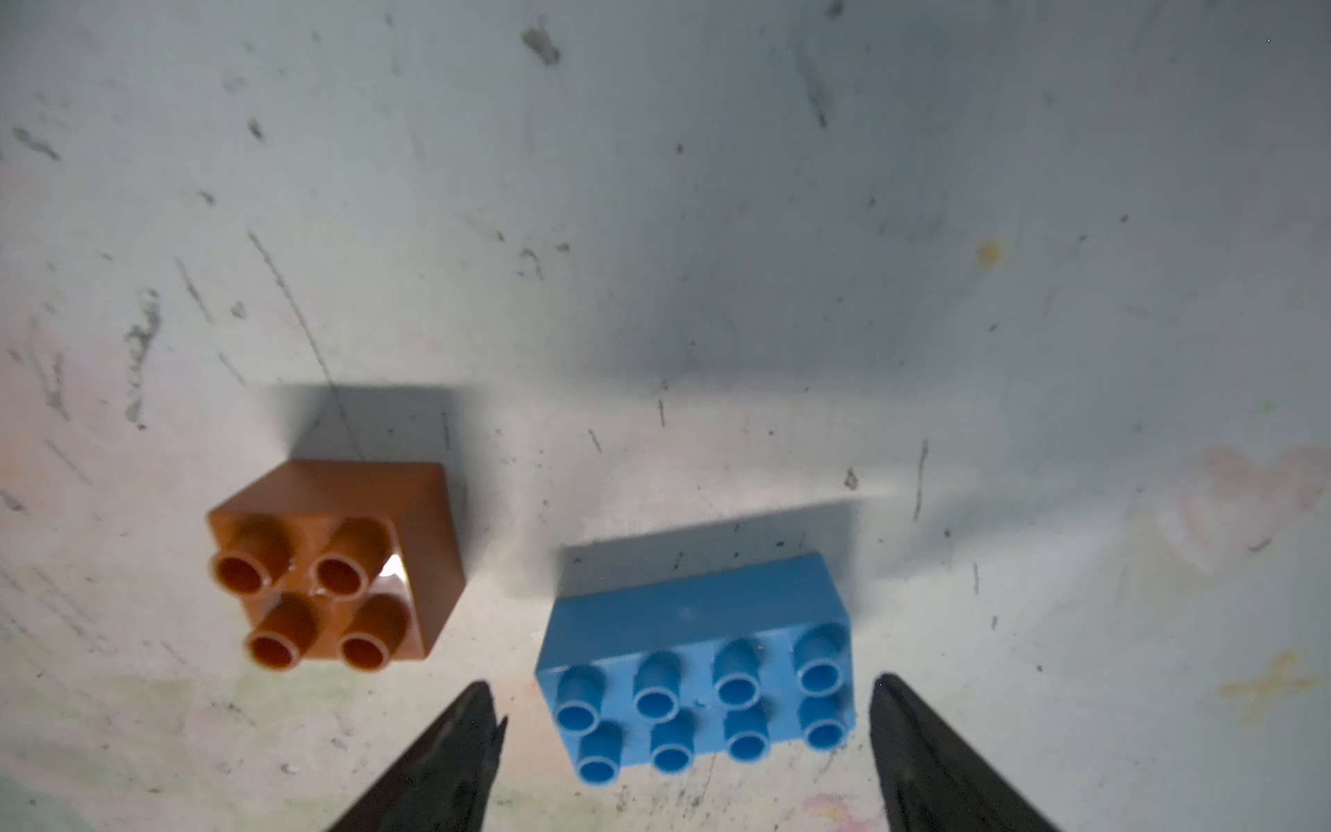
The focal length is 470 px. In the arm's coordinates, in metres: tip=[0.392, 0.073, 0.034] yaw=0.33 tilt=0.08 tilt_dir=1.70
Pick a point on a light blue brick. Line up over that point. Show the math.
Light blue brick: at (696, 685)
Going straight down, the gripper lands at: (675, 696)
Gap right in the image ≈ 0.005 m
Gap up in the image ≈ -0.001 m
Image right, in the arm's axes = (cos(yaw), sin(yaw)) = (cos(0.33), sin(0.33)) = (0.946, 0.324)
Image up, in the arm's axes = (-sin(yaw), cos(yaw)) = (-0.324, 0.946)
Move = gap right × image right + gap up × image up = 0.005 × (0.946, 0.324) + (-0.001) × (-0.324, 0.946) = (0.005, 0.001) m
Target = tip + move = (0.392, 0.073) + (0.005, 0.001) = (0.397, 0.074) m
Length of the move = √(0.005² + 0.001²) = 0.005 m
Lined up before moving (within 0.02 m)? 0.005 < 0.02, so yes
